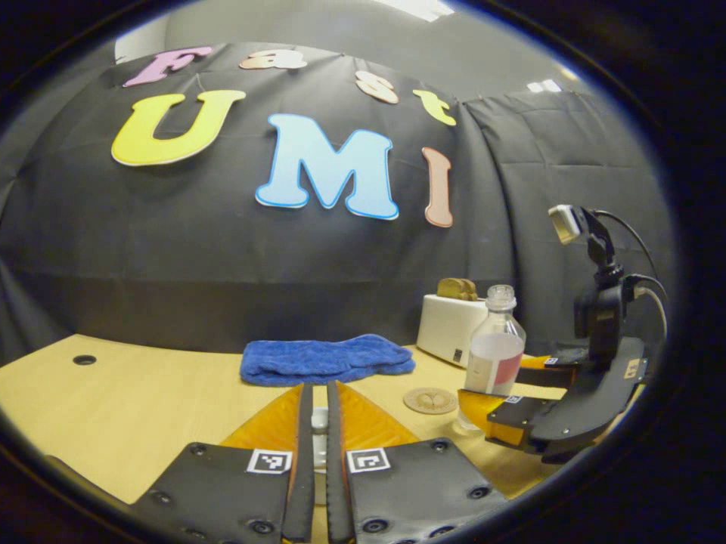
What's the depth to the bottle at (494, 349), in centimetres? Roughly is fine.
21

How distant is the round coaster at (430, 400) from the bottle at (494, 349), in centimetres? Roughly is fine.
20

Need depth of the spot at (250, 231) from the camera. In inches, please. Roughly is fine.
19

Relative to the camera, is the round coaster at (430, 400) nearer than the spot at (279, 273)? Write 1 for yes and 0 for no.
1

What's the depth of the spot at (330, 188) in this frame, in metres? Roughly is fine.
0.57

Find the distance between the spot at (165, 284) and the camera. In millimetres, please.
404

